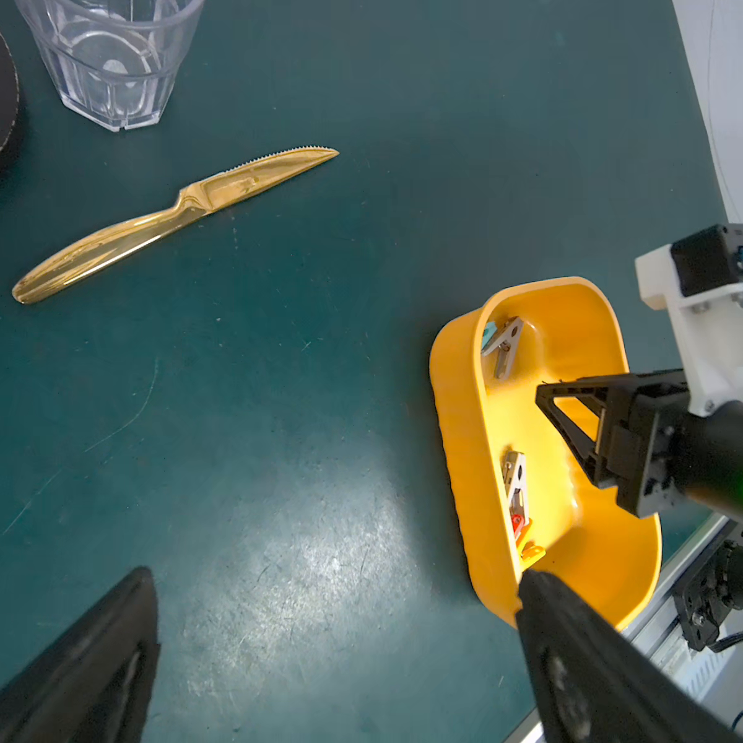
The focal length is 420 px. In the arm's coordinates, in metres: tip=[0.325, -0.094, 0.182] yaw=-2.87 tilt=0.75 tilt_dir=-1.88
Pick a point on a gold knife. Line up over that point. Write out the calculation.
Gold knife: at (236, 184)
Spot straight below the gripper: (215, 494)
Offset right in the image ≈ 0.006 m
Offset up in the image ≈ 0.181 m
Image right, in the arm's axes = (cos(yaw), sin(yaw)) = (cos(-2.87), sin(-2.87)) = (-0.963, -0.268)
Image up, in the arm's axes = (-sin(yaw), cos(yaw)) = (0.268, -0.963)
Move = offset right * image right + offset up * image up = 0.006 * (-0.963, -0.268) + 0.181 * (0.268, -0.963) = (0.043, -0.176) m
Goal = tip + move = (0.325, -0.094) + (0.043, -0.176) = (0.368, -0.270) m
Length of the move = sqrt(0.043^2 + (-0.176)^2) = 0.181 m
Lined up before the move (within 0.02 m)? 0.181 >= 0.02, so no
